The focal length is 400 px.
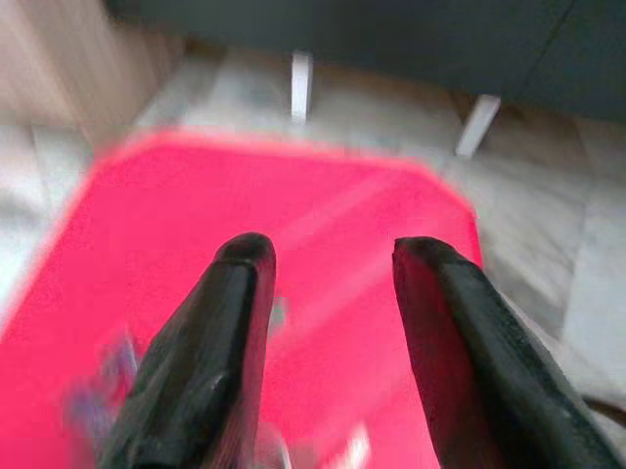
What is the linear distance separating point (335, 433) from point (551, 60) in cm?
67.4

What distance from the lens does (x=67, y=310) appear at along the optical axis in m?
0.207

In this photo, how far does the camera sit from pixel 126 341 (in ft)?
0.653

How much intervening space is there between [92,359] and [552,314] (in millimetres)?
759

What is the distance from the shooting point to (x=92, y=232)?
23.6cm

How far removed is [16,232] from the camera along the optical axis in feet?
2.425

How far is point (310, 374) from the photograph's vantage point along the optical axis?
19.4 cm

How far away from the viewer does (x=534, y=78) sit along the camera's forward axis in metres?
0.644

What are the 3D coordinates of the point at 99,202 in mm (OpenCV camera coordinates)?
(-134, -17, 248)

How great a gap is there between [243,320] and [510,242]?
2.745 ft

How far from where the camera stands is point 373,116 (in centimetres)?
96.4

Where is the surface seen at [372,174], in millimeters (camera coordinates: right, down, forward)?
(42, -39, 274)

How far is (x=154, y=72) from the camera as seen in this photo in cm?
91.8

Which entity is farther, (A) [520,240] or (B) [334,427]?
(A) [520,240]

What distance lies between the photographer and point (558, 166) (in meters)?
0.910

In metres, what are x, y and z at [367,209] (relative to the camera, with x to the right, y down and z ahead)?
(0.036, -0.013, 0.257)

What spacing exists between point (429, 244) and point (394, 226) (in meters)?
0.168

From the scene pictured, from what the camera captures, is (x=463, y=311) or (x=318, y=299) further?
(x=318, y=299)

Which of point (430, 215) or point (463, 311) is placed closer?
point (463, 311)

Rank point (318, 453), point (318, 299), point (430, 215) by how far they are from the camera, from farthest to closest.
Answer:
point (430, 215)
point (318, 299)
point (318, 453)

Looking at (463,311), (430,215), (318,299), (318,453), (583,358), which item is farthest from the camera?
(583,358)

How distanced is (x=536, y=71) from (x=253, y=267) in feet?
2.377

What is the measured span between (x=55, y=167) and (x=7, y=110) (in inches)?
5.35
